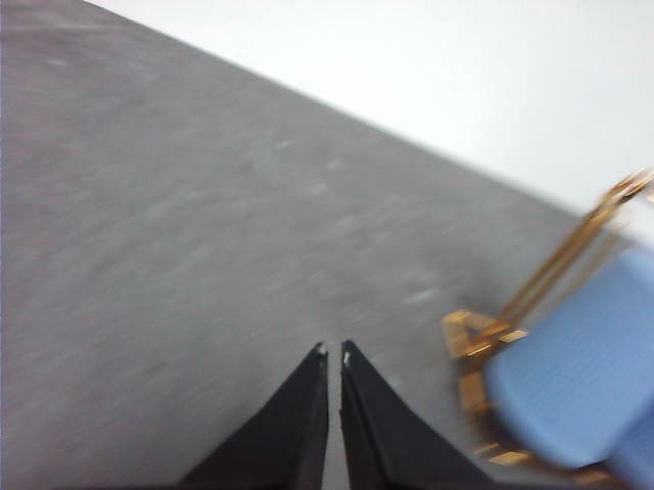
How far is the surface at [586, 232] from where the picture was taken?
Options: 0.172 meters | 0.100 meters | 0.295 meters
0.295 meters
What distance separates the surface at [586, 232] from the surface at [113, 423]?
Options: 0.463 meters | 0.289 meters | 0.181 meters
0.289 meters
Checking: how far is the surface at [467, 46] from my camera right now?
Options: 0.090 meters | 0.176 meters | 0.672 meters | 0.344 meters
0.672 meters
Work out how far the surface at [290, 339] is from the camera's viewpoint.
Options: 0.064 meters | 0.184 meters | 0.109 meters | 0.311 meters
0.311 meters
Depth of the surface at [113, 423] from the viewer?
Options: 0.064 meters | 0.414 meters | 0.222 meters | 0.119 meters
0.222 meters
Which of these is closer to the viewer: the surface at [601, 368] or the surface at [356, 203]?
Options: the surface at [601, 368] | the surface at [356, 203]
the surface at [601, 368]
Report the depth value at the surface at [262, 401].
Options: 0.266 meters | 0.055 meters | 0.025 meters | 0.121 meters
0.266 meters
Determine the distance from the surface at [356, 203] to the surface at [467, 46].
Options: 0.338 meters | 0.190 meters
0.338 meters
